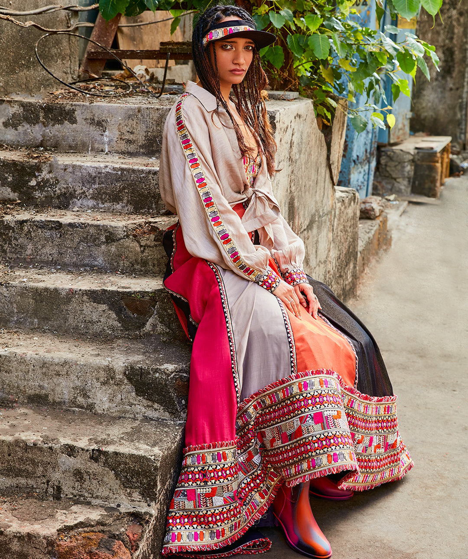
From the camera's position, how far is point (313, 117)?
3664 mm

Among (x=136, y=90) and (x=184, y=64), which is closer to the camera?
(x=136, y=90)

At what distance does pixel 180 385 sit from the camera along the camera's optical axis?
218 cm

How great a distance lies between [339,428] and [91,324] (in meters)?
1.11

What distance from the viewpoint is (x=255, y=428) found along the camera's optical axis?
217 centimetres

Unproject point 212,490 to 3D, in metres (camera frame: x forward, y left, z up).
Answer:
(2.04, 0.07, -0.72)

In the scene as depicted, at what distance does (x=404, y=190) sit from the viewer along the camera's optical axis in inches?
292

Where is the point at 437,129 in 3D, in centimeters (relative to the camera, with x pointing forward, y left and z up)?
(955, -326, 241)

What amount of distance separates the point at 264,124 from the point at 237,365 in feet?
3.40

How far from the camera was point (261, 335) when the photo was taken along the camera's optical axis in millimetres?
2152

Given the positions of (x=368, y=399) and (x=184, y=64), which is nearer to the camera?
(x=368, y=399)

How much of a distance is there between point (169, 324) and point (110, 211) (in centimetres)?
75

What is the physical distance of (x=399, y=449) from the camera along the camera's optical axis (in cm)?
262

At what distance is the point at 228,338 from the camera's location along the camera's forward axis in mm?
2123

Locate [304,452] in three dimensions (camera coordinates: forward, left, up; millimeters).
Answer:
(2045, -242, -594)

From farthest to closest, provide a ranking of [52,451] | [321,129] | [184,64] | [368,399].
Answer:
[184,64] > [321,129] > [368,399] > [52,451]

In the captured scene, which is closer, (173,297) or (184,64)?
(173,297)

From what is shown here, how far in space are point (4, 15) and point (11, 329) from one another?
1545 mm

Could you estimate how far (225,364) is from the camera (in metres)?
2.10

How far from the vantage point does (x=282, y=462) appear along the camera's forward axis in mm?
2107

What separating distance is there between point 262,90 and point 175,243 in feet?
2.81

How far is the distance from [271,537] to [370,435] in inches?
23.0

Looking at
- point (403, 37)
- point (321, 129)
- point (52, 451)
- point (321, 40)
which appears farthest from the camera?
point (403, 37)
